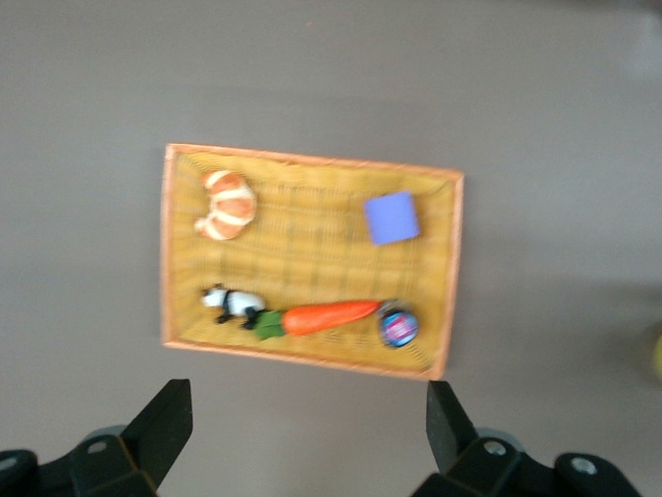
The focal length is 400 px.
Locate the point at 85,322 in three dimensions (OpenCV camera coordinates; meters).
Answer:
(-0.398, 0.111, 0.636)

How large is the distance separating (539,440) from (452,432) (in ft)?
2.04

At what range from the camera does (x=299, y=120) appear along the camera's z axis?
584mm

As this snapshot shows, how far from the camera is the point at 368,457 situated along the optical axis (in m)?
0.63

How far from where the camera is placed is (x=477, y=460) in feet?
0.33

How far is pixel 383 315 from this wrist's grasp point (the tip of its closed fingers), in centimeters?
37.9

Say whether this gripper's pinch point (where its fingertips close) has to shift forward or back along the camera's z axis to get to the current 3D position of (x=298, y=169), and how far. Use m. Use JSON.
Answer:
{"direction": "forward", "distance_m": 0.379}

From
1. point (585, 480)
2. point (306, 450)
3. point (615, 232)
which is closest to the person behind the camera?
point (585, 480)

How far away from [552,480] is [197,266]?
1.863 ft

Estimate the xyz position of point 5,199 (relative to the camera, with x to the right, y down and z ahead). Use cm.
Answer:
(-51.2, -8.4, 61.9)

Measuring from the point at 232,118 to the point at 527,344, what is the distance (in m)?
0.56

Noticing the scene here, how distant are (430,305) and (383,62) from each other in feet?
1.16

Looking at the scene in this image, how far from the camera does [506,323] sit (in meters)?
0.60

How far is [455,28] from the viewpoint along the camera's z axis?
559mm

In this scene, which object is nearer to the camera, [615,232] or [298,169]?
[298,169]

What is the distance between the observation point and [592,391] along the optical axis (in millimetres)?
605

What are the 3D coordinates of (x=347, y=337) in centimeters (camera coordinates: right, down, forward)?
(1.9, 12.6, 60.0)

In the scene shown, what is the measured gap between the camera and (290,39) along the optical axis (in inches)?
22.54

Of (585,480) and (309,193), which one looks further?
(309,193)

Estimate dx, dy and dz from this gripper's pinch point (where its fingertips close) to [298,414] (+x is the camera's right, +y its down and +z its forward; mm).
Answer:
(-46, 193, 468)

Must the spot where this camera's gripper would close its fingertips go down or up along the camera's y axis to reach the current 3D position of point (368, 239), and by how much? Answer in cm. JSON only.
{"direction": "up", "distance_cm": 8.2}

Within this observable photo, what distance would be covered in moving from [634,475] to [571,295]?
303 millimetres

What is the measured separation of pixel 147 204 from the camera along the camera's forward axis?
0.61 m

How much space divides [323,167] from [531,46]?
34.0cm

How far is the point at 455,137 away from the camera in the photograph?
57.5 cm

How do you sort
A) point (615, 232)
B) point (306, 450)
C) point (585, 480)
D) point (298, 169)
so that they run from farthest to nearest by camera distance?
point (306, 450) → point (615, 232) → point (298, 169) → point (585, 480)

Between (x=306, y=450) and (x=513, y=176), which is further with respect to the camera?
(x=306, y=450)
